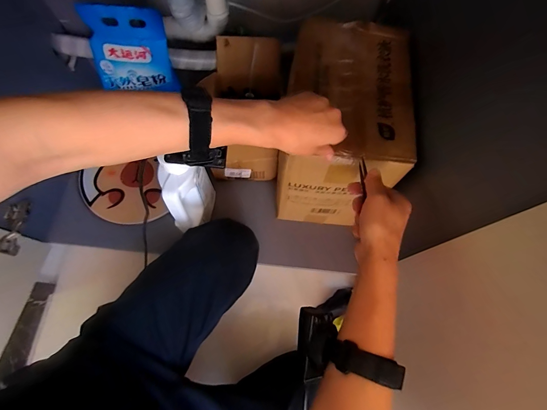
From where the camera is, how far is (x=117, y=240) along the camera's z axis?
26.65 inches

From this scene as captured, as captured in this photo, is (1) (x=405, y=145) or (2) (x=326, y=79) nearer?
(1) (x=405, y=145)

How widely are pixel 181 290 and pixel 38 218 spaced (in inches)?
15.64

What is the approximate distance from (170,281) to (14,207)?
1.209ft

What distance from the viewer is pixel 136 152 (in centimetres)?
26.8

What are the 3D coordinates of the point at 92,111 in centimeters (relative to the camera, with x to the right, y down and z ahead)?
(-14.3, -7.4, 23.4)

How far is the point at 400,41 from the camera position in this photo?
50.1cm

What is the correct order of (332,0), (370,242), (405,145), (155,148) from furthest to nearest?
(332,0) → (405,145) → (370,242) → (155,148)

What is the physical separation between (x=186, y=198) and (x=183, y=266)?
11.9 cm

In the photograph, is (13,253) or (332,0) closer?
(13,253)

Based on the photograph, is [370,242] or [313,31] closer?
[370,242]

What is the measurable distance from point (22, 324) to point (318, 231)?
2.456 ft

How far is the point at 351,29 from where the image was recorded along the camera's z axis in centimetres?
50.0

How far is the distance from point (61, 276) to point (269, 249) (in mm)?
535

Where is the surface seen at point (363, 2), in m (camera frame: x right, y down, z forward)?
(0.221, -0.496, 0.724)

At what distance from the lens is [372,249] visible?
311 millimetres

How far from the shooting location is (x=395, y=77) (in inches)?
19.02

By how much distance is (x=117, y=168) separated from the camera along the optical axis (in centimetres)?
69.3

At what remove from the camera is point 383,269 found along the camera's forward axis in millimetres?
297

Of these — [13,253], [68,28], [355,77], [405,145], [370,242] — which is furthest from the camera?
[68,28]

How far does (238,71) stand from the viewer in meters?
0.678

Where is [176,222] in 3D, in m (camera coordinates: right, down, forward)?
(-0.198, 0.035, 0.600)

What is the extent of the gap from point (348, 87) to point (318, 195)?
0.613ft
